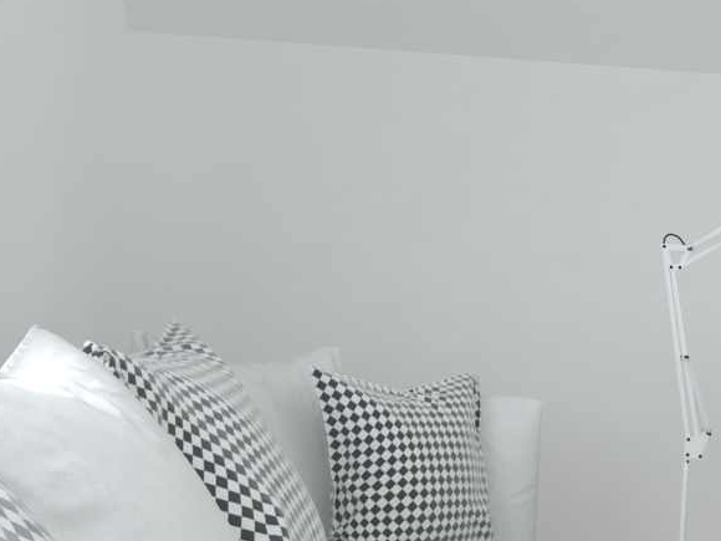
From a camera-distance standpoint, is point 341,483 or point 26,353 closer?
point 26,353

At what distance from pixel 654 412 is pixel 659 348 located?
17cm

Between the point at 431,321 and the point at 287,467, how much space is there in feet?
4.81

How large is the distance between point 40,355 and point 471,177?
190cm

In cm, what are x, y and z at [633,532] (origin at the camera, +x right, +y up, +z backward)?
(73, -70, -295)

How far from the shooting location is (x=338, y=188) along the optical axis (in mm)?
2958

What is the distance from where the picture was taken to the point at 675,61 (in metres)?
2.95

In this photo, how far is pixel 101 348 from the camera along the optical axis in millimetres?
1305

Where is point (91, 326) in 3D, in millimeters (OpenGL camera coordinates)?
(-671, -139, -2764)

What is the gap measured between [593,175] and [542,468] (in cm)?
80

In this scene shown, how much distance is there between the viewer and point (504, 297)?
296 centimetres

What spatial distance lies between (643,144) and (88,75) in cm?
146

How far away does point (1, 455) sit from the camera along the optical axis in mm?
854

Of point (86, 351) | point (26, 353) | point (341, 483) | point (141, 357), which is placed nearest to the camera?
point (26, 353)

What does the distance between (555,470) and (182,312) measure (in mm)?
1083

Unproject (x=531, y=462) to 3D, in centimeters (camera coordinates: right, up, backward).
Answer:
(35, -39, -226)

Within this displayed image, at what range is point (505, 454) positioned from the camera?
87.9 inches

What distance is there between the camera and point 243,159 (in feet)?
9.70

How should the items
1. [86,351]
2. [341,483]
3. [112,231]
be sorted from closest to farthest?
[86,351]
[341,483]
[112,231]

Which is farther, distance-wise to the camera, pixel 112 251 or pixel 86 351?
pixel 112 251

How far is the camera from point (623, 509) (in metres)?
2.95

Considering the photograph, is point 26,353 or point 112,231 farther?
point 112,231

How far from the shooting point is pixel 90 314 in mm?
2742
